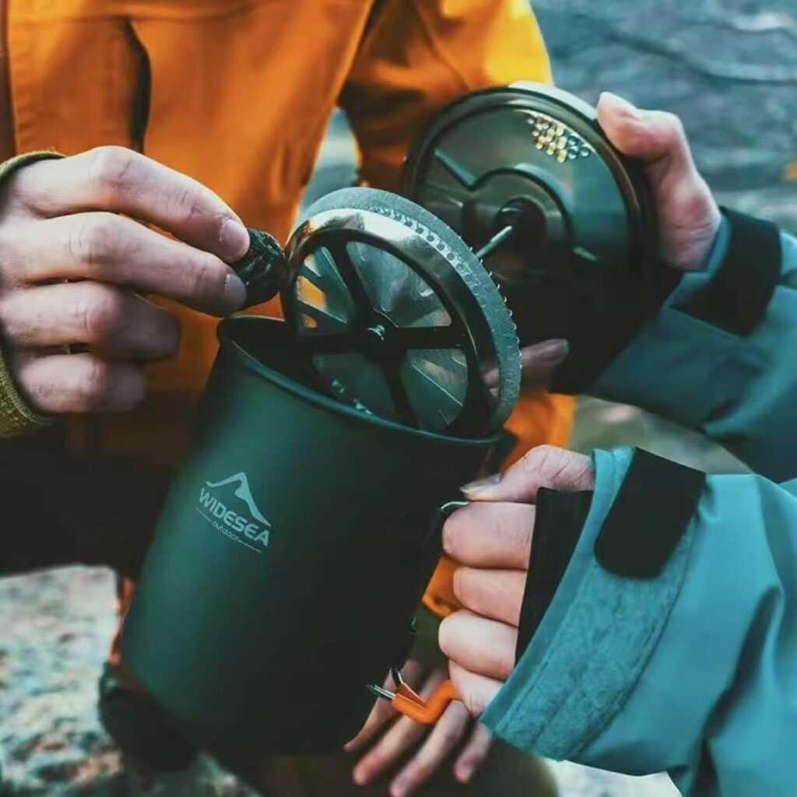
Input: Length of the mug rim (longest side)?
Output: 0.089 m
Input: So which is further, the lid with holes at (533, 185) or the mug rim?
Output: the lid with holes
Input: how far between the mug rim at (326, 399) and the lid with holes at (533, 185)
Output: 0.181 m
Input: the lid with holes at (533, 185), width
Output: 0.100 m
